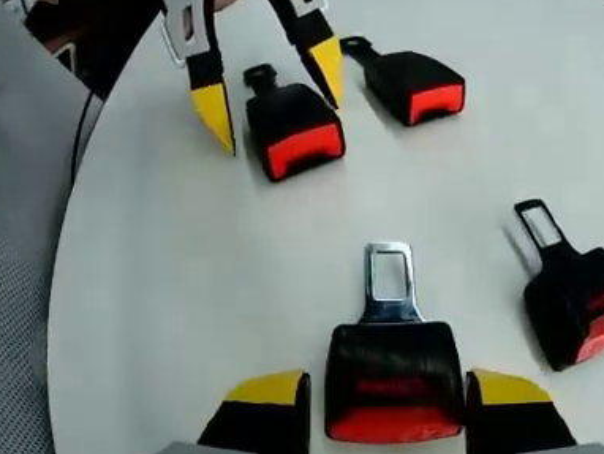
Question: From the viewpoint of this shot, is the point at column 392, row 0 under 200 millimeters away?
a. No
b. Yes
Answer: a

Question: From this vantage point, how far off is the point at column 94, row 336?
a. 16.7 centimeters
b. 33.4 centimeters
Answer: a

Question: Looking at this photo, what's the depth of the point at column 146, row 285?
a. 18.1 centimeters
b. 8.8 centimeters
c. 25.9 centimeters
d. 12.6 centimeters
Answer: a

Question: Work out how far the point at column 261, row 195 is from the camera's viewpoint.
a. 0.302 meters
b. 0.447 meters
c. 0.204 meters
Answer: c

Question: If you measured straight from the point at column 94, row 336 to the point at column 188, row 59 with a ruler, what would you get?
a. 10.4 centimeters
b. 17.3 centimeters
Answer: b

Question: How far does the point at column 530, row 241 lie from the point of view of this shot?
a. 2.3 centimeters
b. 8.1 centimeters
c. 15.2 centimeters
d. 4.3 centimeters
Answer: c

